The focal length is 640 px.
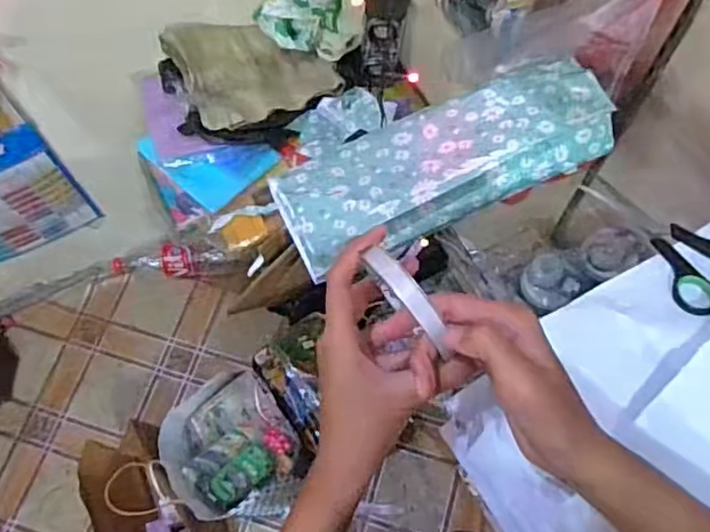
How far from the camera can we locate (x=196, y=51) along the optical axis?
104.2 cm

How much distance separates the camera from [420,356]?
1.145 ft

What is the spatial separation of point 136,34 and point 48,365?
0.813 m

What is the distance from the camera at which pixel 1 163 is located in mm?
1062

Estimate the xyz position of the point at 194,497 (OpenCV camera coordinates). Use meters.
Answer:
(-0.277, 0.400, 1.085)

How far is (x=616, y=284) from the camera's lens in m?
0.509

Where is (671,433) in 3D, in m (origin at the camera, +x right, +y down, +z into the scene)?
(0.226, 0.120, 0.459)

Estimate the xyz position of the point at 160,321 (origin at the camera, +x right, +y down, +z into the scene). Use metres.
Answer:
(-0.460, 0.131, 1.489)

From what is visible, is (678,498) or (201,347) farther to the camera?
(201,347)

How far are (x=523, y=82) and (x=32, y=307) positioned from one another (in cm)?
131.5

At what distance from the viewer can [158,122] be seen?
1041 millimetres

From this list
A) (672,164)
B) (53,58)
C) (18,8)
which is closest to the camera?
(672,164)

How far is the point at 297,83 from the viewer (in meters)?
1.076

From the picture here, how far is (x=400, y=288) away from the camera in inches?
13.75

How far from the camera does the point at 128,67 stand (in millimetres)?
1089

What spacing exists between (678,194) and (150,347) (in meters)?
1.153

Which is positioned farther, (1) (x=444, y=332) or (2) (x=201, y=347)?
(2) (x=201, y=347)

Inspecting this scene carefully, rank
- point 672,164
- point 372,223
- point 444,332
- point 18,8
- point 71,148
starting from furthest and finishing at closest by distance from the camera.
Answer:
1. point 71,148
2. point 18,8
3. point 672,164
4. point 372,223
5. point 444,332

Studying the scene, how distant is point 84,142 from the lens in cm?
115.4

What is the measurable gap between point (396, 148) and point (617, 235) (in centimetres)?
32.7

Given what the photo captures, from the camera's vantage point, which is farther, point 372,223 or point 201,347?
point 201,347

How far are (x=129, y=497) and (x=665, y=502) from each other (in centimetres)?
91.8
